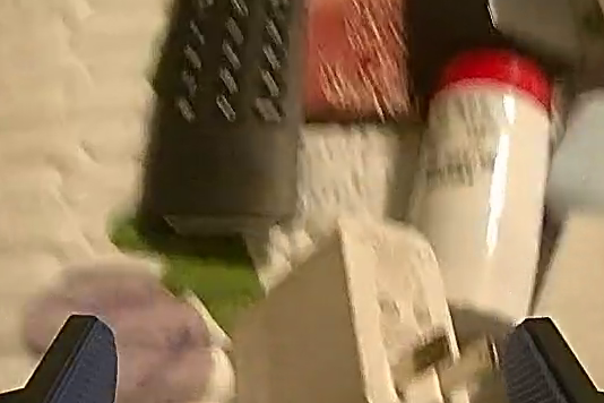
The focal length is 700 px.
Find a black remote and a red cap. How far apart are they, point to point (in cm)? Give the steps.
Black remote: at (236, 54), depth ≈ 20.1 cm
Red cap: at (498, 76), depth ≈ 18.7 cm
Difference in the image plane ≈ 7.3 cm
Depth difference = 20.1 − 18.7 = 1.4 cm
Distance = √(difference in the image plane² + depth difference²) = √(7.3² + 1.4²) = 7.4 cm
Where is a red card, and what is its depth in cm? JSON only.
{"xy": [359, 37], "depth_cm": 22.9}
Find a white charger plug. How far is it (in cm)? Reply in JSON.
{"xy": [347, 354], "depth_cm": 13.2}
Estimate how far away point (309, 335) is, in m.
0.145
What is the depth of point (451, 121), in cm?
18.5
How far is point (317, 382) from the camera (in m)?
0.139
